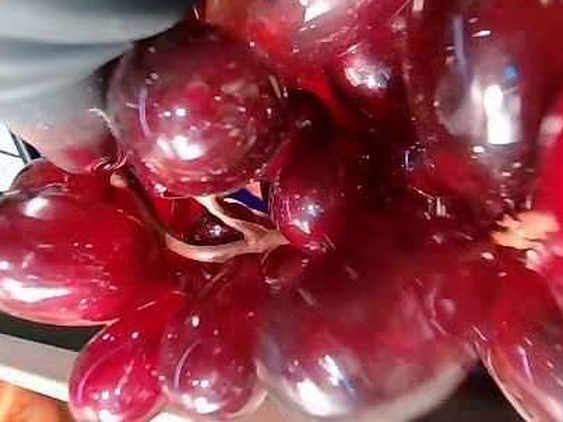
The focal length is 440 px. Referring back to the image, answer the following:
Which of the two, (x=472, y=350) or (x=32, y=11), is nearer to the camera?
(x=32, y=11)

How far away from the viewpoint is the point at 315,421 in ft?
0.21

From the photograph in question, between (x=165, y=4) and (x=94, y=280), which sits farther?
(x=94, y=280)

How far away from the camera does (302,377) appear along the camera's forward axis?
6.5 cm

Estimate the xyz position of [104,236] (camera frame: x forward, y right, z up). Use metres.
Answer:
(0.081, -0.032, -0.005)

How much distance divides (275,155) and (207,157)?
1.4 cm

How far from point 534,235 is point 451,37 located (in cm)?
3.0

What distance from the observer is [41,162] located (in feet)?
0.29

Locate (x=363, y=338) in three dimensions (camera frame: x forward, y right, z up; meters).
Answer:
(0.063, 0.012, -0.018)

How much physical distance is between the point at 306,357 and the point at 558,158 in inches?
1.71

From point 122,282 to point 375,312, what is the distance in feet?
0.16

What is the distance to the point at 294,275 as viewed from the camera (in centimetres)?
7.6

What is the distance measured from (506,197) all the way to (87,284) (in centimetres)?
7.1

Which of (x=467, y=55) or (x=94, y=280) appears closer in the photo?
(x=467, y=55)

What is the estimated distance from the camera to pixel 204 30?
0.195 feet

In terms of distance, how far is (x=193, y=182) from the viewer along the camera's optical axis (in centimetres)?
6.4

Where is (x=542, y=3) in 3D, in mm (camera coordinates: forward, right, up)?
(54, 34, 27)

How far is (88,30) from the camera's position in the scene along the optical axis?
50 millimetres

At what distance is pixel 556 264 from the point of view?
0.06 metres

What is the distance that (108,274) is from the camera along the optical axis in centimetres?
8.2
